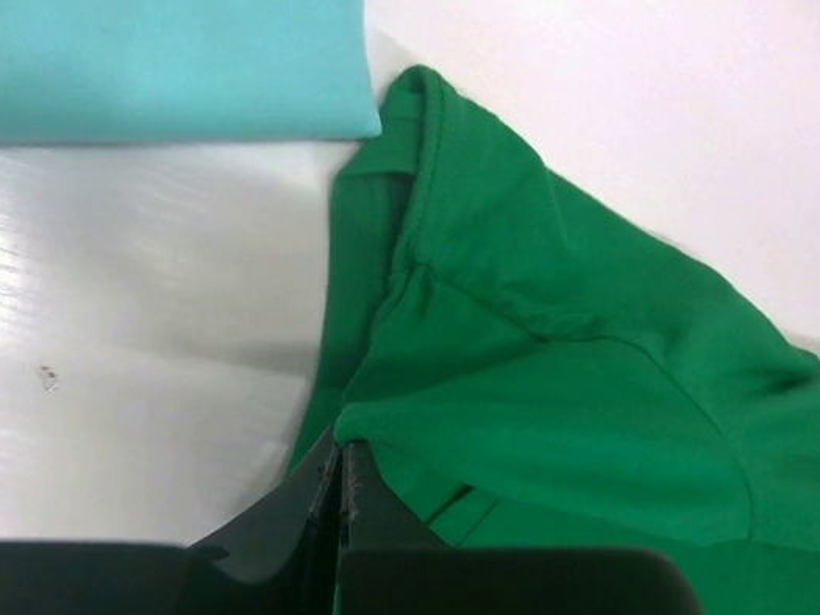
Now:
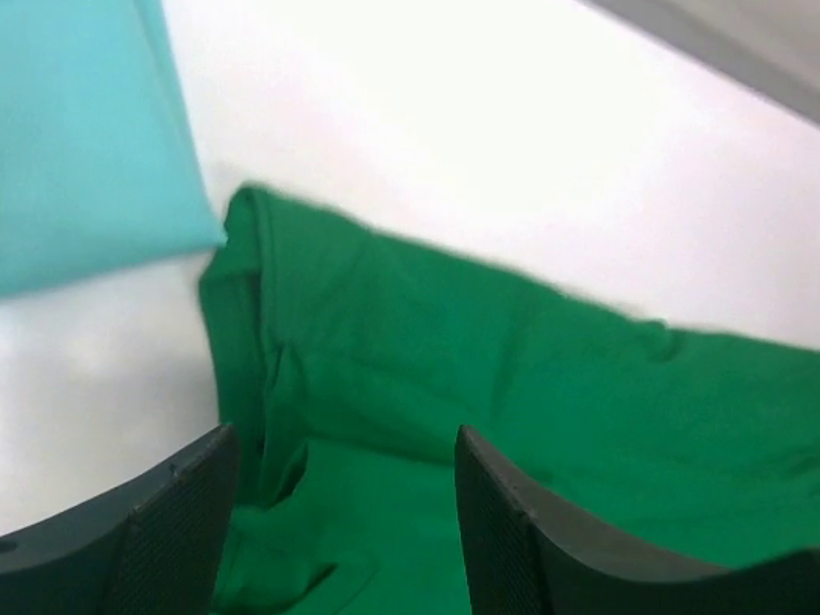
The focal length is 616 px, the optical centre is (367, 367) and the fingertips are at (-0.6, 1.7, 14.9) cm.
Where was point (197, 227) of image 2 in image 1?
[353, 102]
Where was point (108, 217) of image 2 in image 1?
[259, 65]
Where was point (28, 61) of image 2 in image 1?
out of view
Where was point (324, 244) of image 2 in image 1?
[491, 155]
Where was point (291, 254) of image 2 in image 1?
[458, 155]
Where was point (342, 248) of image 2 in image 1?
[508, 167]
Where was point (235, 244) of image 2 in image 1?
[388, 136]
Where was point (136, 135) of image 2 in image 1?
out of view
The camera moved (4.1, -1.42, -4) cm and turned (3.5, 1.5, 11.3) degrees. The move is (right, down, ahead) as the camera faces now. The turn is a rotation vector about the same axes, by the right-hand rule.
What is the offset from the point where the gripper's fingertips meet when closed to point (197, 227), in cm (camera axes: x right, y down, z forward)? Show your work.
Same point in image 1: (353, 102)
Lens distortion: small
Without the rotation = (353, 102) rotated by (-3.5, -1.5, -11.3) degrees = (291, 154)
Disparity in x = 291 - 197 = 94 px
Pixels from centre = 291 - 367 = -76 px
Depth = (focal length * move right - pixels from centre * move ahead) / disparity = (616 * 4.1 - (-76) * (-4)) / 94 = (2525.6 - 304) / 94 = 2221.6 / 94 = 23.6 cm
Right of the camera = (x - centre x) * depth / focal length = (197 - 367) * 23.6 / 616 = -6.5 cm
Down from the camera = (y - centre y) * depth / focal length = (227 - 367) * 23.6 / 616 = -5.4 cm
Offset = (right, down, depth) - fingertips = (-6.5, -5.4, 23.6) - (-0.6, 1.7, 14.9) = (-5.9, -7.1, 8.7) cm
Between the fingers? no
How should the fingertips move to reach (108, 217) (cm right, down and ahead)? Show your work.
Same point in image 1: (259, 65)
Lens distortion: small
Without the rotation = (259, 65) rotated by (-3.5, -1.5, -11.3) degrees = (193, 136)
Disparity in x = 193 - 108 = 85 px
Pixels from centre = 193 - 367 = -174 px
Depth = (focal length * move right - pixels from centre * move ahead) / disparity = (616 * 4.1 - (-174) * (-4)) / 85 = (2525.6 - 696) / 85 = 1829.6 / 85 = 21.5 cm
Right of the camera = (x - centre x) * depth / focal length = (108 - 367) * 21.5 / 616 = -9.0 cm
Down from the camera = (y - centre y) * depth / focal length = (217 - 367) * 21.5 / 616 = -5.2 cm
Offset = (right, down, depth) - fingertips = (-9.0, -5.2, 21.5) - (-0.6, 1.7, 14.9) = (-8.4, -6.9, 6.6) cm
Between the fingers? no
